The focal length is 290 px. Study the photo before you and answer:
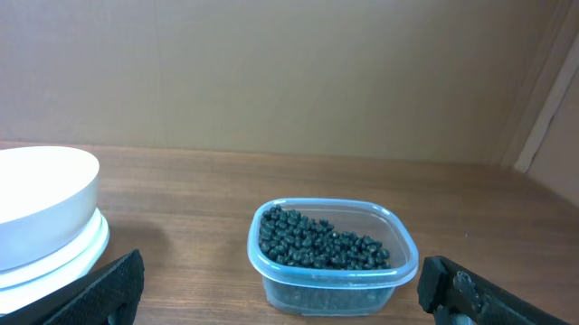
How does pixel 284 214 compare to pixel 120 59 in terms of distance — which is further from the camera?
pixel 120 59

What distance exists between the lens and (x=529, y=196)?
1.768ft

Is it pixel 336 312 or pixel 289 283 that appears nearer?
pixel 289 283

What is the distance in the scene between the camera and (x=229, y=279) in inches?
12.73

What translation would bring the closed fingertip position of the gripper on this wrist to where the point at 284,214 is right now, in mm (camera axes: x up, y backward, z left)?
(-22, -225, 2)

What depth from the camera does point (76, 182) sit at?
355 millimetres

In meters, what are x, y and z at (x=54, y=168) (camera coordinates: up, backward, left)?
(-0.008, -0.358, 0.285)

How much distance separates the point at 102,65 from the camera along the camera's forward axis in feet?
1.815

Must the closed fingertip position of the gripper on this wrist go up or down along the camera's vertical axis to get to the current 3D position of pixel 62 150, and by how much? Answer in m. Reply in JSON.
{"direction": "up", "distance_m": 0.049}

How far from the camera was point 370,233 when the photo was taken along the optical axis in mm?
343

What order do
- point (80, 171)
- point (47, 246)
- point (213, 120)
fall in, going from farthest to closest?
1. point (213, 120)
2. point (80, 171)
3. point (47, 246)

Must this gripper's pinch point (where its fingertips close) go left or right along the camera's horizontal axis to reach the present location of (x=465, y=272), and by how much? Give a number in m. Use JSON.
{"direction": "right", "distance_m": 0.048}

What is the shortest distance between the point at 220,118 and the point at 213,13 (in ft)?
0.638

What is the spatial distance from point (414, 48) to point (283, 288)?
19.68 inches

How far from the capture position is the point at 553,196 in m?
0.545

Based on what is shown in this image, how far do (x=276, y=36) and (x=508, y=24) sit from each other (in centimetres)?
42.7

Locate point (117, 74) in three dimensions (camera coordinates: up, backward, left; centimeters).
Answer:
(16.9, -56.1, 32.6)

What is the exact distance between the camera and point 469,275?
0.251 ft

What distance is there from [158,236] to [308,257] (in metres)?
0.215

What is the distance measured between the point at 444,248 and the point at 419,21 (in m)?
0.398

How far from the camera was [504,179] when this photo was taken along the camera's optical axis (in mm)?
599

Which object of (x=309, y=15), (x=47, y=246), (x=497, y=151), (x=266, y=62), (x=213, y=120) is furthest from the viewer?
(x=497, y=151)

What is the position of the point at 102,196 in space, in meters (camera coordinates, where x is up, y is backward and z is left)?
(-0.053, -0.449, 0.284)

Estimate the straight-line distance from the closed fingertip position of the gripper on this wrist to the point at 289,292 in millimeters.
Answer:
186

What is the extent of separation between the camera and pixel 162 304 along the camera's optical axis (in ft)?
0.948

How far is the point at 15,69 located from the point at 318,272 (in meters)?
0.681

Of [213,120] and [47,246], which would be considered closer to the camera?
[47,246]
